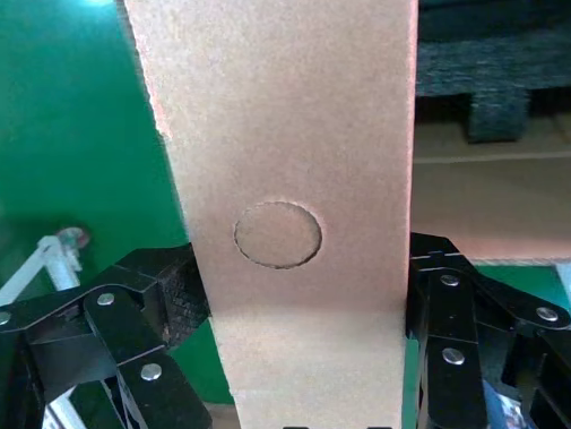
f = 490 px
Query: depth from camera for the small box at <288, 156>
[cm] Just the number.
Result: 11.3
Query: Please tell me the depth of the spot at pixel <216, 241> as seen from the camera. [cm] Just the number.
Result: 12.6
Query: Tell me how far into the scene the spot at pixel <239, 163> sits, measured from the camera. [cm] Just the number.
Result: 11.4
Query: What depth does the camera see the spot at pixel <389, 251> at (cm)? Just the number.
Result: 12.4
